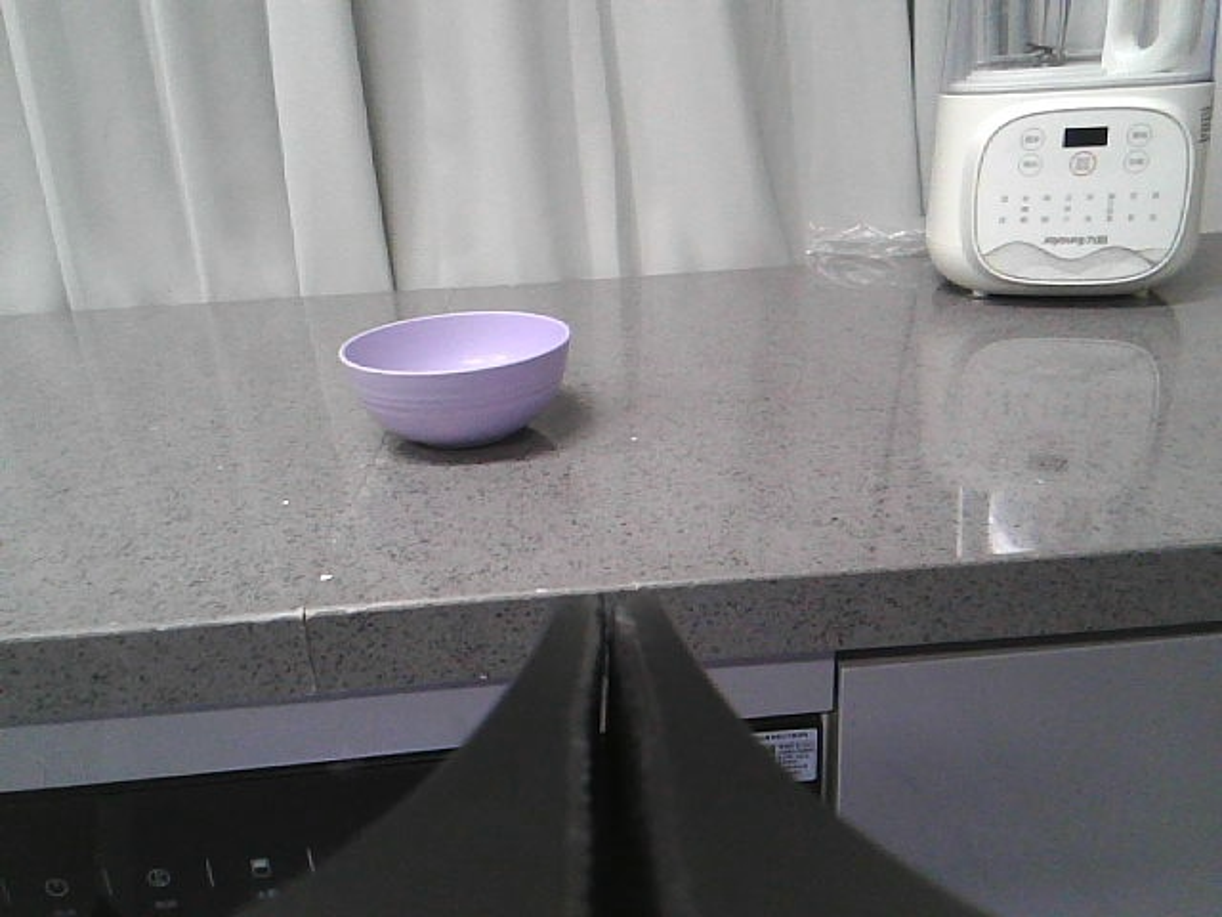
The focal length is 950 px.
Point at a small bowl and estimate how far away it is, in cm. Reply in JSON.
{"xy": [455, 381], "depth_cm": 49.2}
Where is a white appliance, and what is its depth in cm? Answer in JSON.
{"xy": [1075, 104], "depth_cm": 70.8}
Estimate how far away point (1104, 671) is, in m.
0.437
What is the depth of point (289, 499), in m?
0.495
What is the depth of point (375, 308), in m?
0.907
